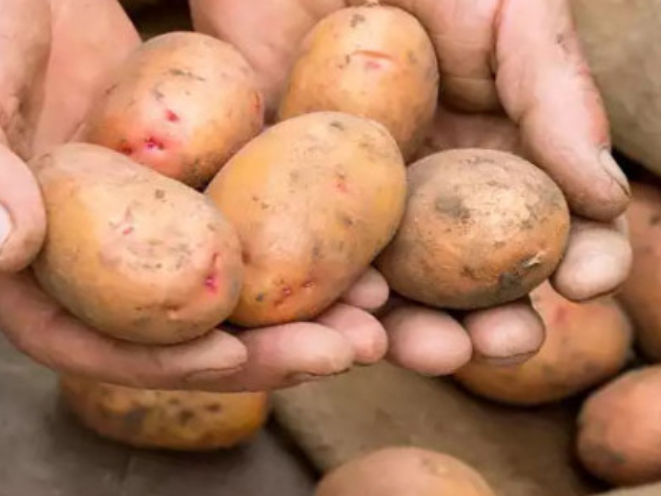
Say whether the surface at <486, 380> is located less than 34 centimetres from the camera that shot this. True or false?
False.
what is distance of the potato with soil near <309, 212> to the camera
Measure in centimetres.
Maybe 56.3 centimetres.
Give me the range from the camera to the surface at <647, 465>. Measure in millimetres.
Around 758 millimetres.
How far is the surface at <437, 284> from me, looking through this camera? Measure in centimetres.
Estimated at 58.3 centimetres.
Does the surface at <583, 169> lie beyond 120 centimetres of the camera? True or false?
False.
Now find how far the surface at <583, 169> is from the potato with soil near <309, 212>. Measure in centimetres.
Just about 8.2 centimetres.
